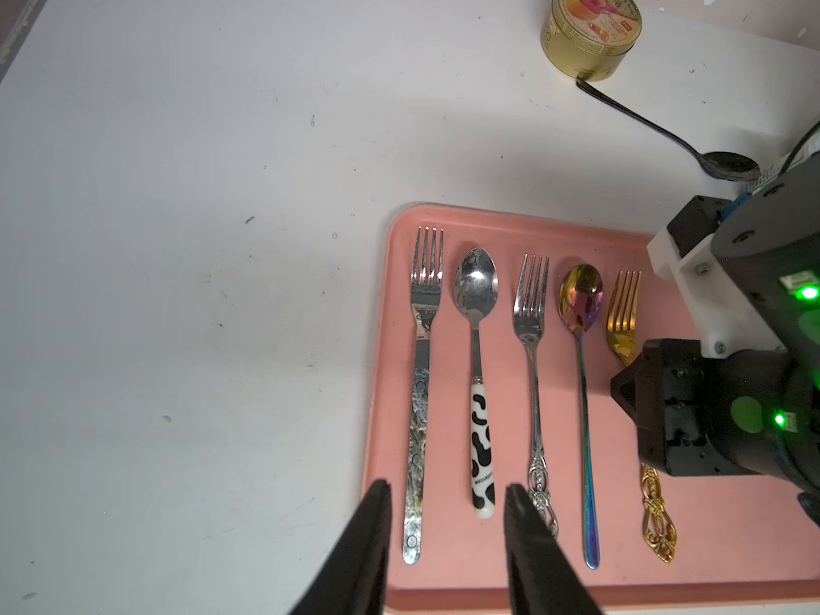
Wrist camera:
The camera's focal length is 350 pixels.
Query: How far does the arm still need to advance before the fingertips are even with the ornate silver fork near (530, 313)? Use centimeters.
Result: About 19.1 centimeters
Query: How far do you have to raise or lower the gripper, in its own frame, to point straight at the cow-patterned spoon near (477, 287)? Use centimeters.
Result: Down: 2.6 centimeters
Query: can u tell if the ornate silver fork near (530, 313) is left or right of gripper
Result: Right
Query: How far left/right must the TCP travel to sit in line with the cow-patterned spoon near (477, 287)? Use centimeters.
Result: Right: 2.1 centimeters
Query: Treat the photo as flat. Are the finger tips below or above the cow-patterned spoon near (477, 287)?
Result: Below
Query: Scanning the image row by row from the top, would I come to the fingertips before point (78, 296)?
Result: No
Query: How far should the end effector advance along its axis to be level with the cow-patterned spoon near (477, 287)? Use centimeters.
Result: About 18.5 centimeters
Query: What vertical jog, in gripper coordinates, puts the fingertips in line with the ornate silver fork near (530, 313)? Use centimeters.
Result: Down: 5.2 centimeters
